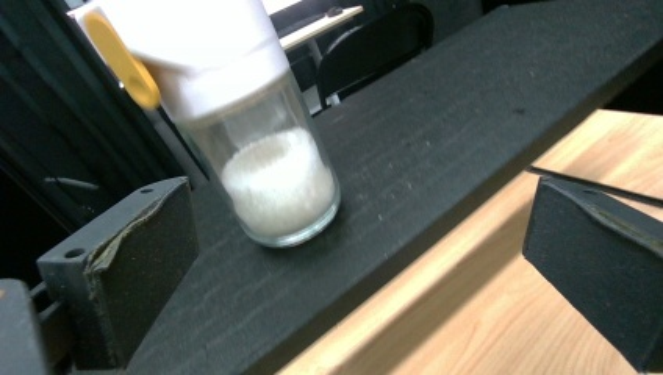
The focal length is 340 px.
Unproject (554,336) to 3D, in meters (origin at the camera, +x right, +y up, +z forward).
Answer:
(0.152, -0.102, 0.230)

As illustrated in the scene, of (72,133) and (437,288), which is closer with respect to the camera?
(437,288)

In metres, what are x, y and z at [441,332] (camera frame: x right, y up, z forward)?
(0.084, -0.110, 0.258)

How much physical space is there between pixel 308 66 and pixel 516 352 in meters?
2.00

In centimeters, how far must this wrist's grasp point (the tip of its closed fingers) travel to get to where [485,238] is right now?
25.0

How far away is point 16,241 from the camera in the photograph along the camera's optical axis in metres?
0.94

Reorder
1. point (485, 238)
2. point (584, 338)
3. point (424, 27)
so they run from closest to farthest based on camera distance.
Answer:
point (584, 338)
point (485, 238)
point (424, 27)

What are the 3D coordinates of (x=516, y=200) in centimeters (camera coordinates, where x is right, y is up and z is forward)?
(18.7, -1.3, 34.1)

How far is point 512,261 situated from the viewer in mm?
288

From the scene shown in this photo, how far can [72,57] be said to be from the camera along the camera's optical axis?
1.58m

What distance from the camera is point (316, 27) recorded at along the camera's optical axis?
68.29 inches

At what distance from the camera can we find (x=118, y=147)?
177.7 cm

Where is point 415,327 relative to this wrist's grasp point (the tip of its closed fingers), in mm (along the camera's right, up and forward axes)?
(56, -109, 157)

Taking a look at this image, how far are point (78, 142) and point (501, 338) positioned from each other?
194.6 centimetres

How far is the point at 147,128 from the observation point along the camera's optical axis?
6.035ft

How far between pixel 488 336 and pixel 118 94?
198.3cm

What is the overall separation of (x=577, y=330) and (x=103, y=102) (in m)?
2.05

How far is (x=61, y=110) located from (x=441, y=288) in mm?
1892

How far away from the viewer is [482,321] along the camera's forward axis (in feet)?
0.84

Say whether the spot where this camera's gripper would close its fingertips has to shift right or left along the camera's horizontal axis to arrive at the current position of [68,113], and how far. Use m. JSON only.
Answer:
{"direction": "left", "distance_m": 1.252}

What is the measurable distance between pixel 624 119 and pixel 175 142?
2012 millimetres

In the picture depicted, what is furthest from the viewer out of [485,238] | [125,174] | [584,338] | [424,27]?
[125,174]

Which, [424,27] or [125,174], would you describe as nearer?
[424,27]

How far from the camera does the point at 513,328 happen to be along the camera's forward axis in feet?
0.80

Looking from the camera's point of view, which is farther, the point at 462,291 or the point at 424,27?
the point at 424,27

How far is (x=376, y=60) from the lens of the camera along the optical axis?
3.791 ft

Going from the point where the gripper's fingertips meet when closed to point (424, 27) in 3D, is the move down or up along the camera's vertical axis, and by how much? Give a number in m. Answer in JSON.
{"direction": "up", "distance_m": 0.570}
